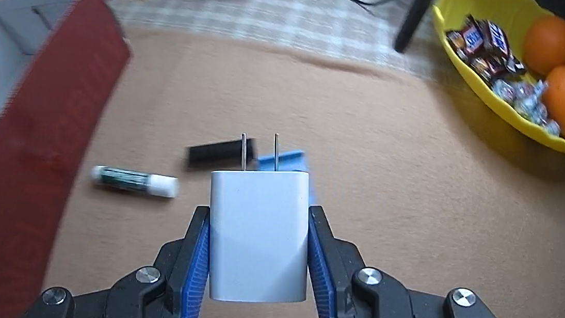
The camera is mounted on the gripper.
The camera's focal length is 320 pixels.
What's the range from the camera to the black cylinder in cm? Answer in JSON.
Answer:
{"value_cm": 23.5}
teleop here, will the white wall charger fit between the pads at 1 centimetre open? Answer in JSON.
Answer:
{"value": false}
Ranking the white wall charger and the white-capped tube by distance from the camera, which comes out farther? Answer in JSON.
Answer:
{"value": "white-capped tube"}
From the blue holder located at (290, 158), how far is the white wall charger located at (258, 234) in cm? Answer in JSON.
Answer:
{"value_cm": 14.2}
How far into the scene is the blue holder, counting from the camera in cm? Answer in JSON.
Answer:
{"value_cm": 24.1}
